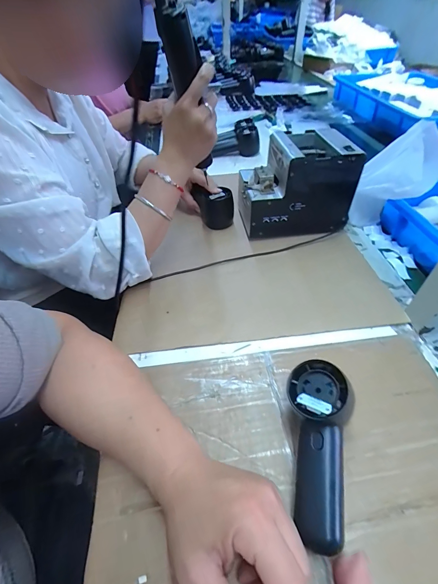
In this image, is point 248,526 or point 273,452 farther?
point 273,452

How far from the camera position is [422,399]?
0.324 meters

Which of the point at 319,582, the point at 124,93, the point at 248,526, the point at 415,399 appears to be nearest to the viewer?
the point at 248,526

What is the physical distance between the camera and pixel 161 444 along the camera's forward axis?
9.99 inches

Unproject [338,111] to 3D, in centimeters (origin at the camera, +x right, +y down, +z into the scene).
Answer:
(44.4, -66.8, 107.1)

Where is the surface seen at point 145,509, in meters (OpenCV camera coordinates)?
(-0.068, 0.200, 0.266)

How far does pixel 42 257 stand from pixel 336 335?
0.399 meters

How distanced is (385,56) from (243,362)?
2318 mm

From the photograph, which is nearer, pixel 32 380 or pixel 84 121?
pixel 32 380

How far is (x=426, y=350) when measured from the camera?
37.1 cm

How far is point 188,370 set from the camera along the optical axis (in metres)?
0.361

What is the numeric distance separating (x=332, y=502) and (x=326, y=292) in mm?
320

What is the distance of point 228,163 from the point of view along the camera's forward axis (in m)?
0.854

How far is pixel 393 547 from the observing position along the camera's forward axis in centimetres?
24.2

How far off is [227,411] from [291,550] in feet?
0.478

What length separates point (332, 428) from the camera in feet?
0.860

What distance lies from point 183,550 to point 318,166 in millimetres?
489

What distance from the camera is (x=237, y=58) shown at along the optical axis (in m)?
2.038

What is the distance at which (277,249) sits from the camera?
0.523 m

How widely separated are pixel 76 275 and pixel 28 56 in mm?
346

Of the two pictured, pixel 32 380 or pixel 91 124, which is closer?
pixel 32 380

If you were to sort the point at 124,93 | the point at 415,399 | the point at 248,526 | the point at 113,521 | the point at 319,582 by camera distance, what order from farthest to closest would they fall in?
the point at 124,93 → the point at 415,399 → the point at 113,521 → the point at 319,582 → the point at 248,526

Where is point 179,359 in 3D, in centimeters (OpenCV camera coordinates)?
(-5.1, 8.7, 37.5)
